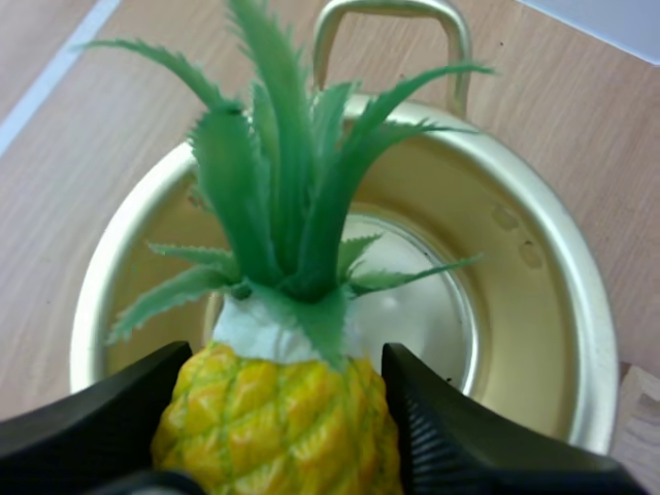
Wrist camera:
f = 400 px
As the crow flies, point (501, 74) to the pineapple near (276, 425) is 21 centimeters.
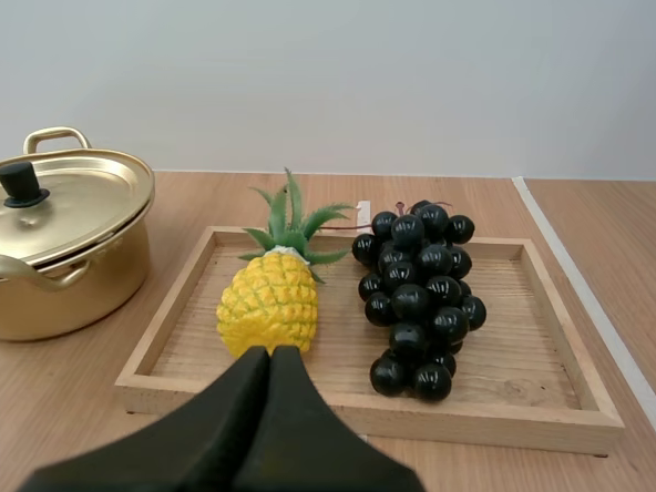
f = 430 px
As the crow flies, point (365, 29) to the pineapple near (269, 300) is 29 centimeters.
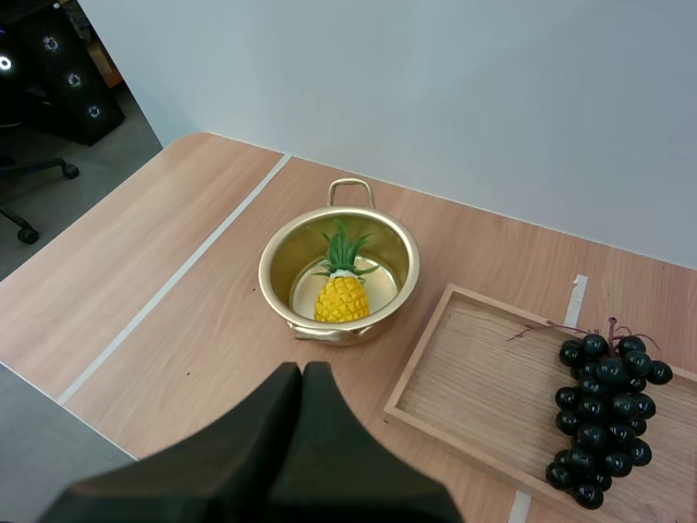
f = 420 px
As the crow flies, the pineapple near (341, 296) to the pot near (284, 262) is 9 centimeters.
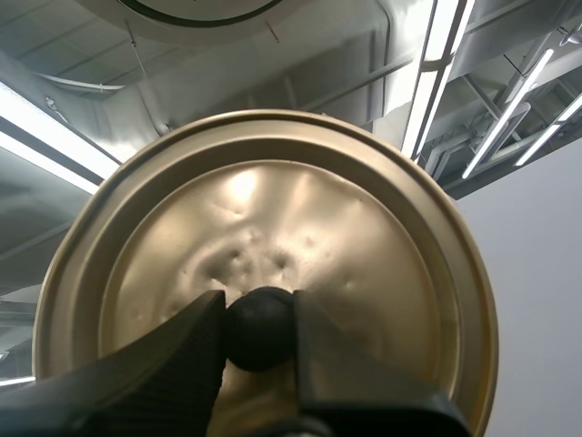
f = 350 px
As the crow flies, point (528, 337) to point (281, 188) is 60 centimeters.
